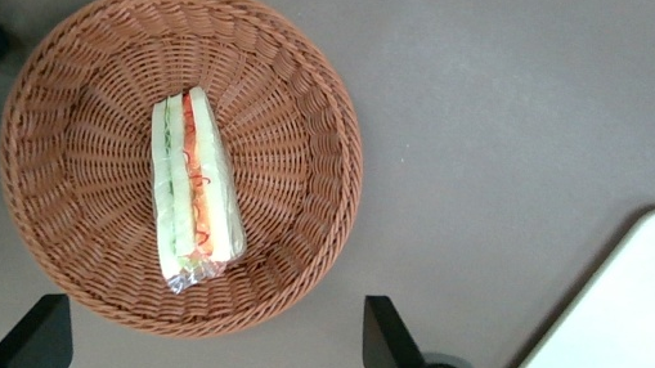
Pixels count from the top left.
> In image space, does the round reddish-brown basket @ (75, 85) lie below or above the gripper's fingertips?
Above
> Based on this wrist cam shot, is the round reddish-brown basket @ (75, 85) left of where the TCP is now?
Yes
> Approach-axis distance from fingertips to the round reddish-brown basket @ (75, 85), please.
27 cm
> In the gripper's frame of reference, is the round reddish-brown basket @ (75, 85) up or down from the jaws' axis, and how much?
6 cm up
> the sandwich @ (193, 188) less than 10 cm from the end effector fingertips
No
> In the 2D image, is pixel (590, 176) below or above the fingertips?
Above
